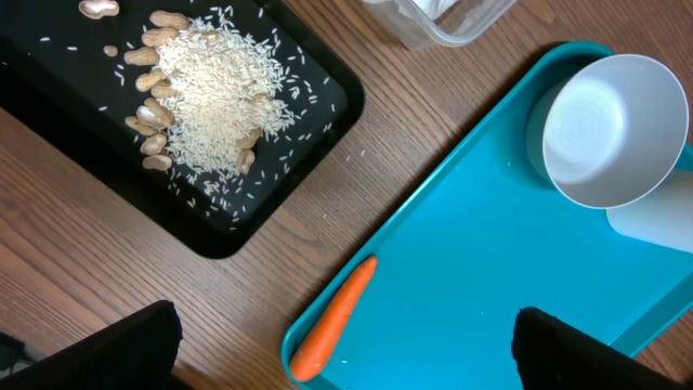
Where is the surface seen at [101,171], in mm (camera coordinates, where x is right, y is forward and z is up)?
(-197, 278, 19)

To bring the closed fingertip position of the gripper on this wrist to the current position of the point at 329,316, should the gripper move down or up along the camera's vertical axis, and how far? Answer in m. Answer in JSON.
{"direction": "down", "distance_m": 0.078}

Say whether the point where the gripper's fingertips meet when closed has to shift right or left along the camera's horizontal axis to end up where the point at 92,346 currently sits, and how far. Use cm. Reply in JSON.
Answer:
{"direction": "left", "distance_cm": 4.8}

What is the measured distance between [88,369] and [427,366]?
0.362 m

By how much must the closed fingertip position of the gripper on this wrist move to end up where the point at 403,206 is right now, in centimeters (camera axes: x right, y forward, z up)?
(5.0, 21.6, 2.4)

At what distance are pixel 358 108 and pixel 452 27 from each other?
103 mm

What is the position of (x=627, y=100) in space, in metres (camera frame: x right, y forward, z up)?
(0.244, 0.303, 0.083)

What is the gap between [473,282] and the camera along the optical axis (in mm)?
347

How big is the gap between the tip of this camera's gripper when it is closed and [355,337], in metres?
0.279

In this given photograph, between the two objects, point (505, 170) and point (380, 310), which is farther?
point (380, 310)

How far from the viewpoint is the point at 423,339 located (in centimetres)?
35.8

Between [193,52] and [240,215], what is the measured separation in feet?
0.453

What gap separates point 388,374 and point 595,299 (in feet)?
0.752

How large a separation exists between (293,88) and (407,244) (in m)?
0.173

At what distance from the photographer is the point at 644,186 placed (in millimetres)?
289

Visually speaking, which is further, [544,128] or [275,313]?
[275,313]

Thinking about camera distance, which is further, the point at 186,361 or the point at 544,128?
the point at 186,361

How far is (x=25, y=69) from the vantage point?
0.272 meters

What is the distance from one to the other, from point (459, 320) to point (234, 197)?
0.252 meters

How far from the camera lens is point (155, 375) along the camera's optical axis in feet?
0.276

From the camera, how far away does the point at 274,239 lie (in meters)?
0.325

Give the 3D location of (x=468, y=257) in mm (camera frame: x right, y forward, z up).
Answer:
(117, 340, -60)

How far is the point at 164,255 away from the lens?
31.9 cm

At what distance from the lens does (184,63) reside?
0.273 metres

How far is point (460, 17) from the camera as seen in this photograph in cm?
29.2
